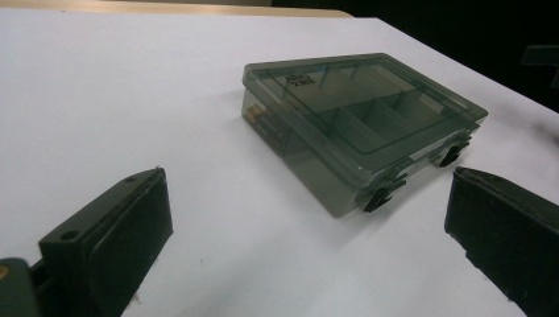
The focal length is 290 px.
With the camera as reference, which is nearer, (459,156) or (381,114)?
(381,114)

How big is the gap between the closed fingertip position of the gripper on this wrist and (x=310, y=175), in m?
0.089

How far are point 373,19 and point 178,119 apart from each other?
577 mm

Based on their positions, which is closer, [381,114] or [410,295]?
[410,295]

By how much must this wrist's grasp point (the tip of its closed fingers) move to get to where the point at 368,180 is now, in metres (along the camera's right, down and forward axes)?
(0.042, 0.005, 0.054)

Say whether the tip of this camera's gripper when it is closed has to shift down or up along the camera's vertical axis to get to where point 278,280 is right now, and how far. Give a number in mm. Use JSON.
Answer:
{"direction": "down", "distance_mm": 59}

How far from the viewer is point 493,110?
425mm

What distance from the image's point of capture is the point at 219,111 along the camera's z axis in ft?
0.821

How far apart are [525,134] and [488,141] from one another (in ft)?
0.321

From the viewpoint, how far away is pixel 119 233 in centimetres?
6.4

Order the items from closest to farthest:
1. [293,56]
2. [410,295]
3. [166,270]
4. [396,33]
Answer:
1. [166,270]
2. [410,295]
3. [293,56]
4. [396,33]

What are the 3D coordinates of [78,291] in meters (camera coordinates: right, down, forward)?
(-0.039, 0.026, 0.055)

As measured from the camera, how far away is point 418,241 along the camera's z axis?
201 mm

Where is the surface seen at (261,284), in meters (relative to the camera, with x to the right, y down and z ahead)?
(-0.010, 0.067, 0.152)

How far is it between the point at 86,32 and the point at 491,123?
50.4 cm

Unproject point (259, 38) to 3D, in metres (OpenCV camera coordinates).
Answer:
(-0.029, -0.165, 0.394)

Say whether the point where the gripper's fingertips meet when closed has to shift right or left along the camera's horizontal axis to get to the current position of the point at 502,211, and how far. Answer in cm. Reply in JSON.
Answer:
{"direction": "right", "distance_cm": 4.6}

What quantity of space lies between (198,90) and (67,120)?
106 millimetres

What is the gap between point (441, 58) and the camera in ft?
1.801

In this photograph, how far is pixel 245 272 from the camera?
6.07 inches

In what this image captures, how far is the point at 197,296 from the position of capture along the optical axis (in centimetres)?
14.0

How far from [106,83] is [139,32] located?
0.369 feet

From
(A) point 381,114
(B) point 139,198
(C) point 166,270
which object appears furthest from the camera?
(A) point 381,114

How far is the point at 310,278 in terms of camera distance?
0.161 m

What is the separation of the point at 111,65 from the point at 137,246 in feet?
0.820

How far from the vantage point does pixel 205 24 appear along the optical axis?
0.385m
